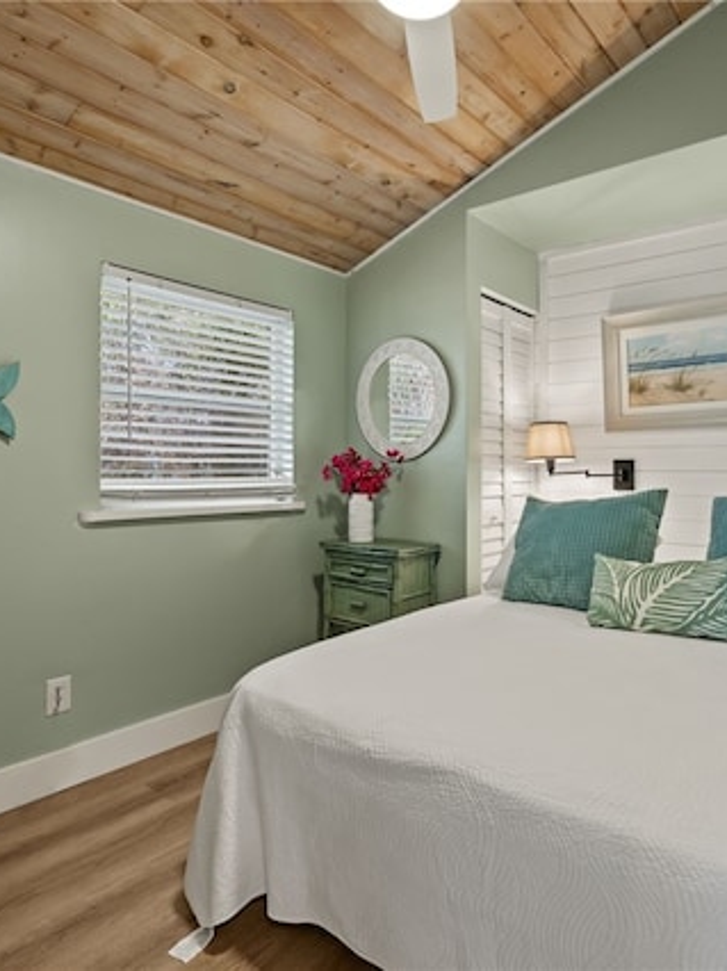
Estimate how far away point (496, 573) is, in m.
2.734
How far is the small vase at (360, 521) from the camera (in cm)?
321.9
